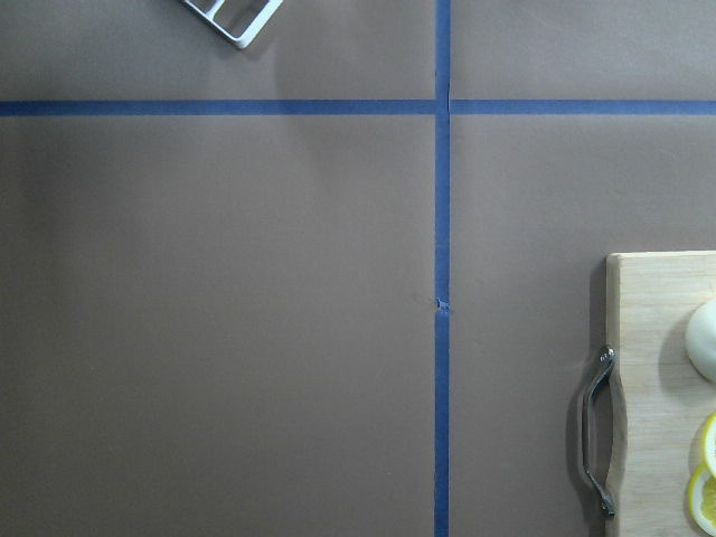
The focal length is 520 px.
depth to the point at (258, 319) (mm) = 350
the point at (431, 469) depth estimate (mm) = 357
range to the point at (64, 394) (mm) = 349
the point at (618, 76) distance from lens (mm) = 347
